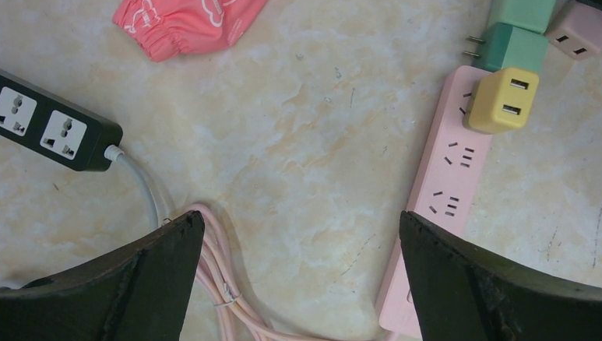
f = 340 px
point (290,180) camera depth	12 in.
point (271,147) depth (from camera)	12 in.
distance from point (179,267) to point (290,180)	8 in.
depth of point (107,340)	3 in.
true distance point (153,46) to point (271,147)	5 in.
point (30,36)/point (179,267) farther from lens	Point (30,36).
